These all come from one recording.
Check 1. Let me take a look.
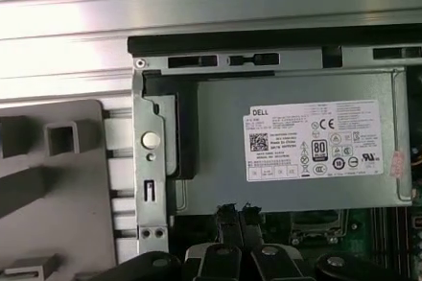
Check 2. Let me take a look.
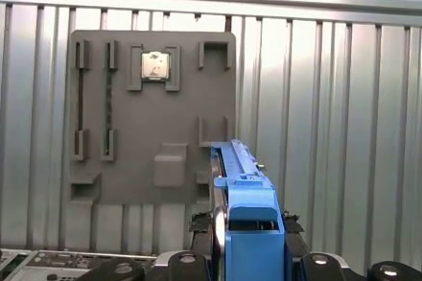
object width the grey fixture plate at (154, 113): 20.6cm
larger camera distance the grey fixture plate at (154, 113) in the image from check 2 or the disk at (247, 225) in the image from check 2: The grey fixture plate
